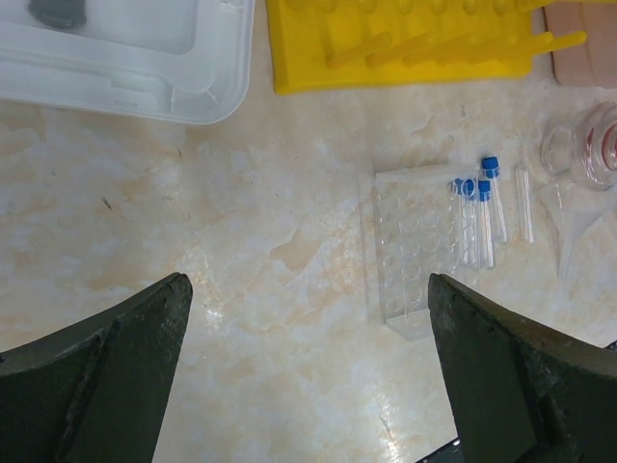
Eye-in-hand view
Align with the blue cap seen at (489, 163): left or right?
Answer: Right.
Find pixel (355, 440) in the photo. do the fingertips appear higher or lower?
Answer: Higher.
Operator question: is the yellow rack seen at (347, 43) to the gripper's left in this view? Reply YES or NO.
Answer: NO.
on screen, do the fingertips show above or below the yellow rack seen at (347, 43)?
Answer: Below.
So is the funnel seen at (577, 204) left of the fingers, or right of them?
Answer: Right.
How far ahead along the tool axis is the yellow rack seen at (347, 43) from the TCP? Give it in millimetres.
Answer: Around 208 millimetres.
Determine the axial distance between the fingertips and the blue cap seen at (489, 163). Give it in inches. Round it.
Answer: Around 8 inches.
